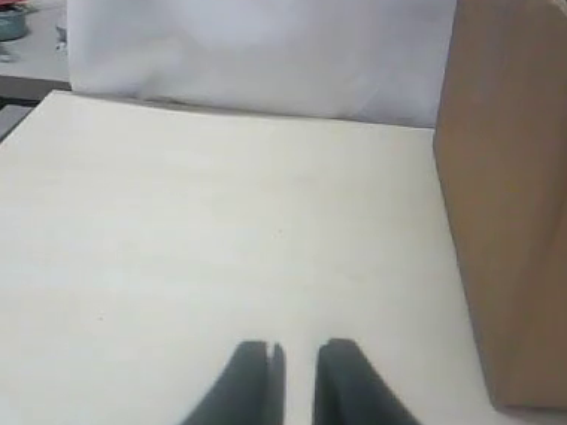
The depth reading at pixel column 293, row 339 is four hundred twenty-six millimetres.
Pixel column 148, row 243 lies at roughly five hundred twelve millimetres from the camera.
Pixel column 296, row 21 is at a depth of six hundred seventy-eight millimetres.
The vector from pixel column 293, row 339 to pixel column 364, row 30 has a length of three hundred forty-nine millimetres.
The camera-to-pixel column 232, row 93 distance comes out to seven hundred sixteen millimetres.
